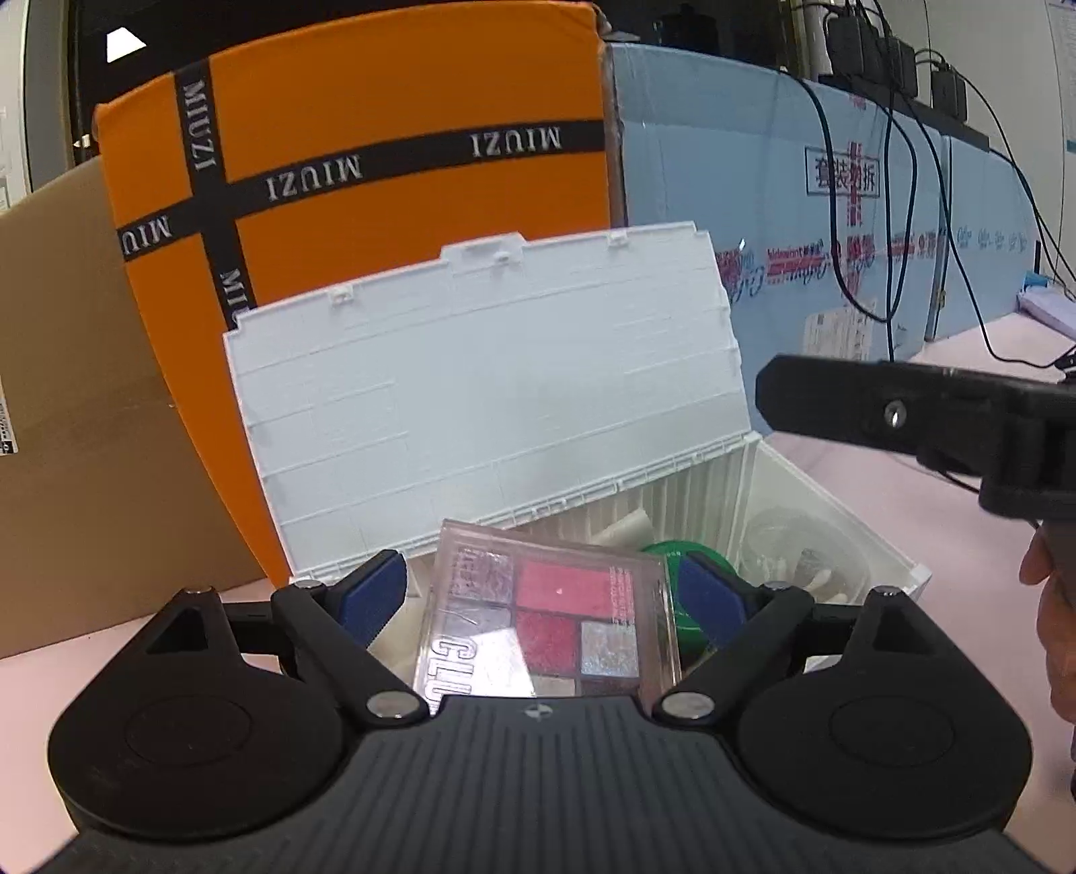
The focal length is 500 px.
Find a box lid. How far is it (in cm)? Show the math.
Position in the image: (484, 395)
Endpoints: (449, 246), (534, 518)
Size in pixels = sqrt((534 - 449)**2 + (518 - 246)**2) = 285 px
Actual size ~ 11.0 cm
Distance from the camera = focal length * actual size / size in pixels = 500 * 11.0 / 285 = 19.3 cm
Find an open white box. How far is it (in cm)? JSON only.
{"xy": [834, 538], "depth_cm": 17.7}
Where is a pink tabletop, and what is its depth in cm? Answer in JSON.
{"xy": [894, 518], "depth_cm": 28.3}
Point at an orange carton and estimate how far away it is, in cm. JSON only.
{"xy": [404, 89], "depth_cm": 14.6}
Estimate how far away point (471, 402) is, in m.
0.187
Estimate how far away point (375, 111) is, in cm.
14.7
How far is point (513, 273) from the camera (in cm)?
18.6
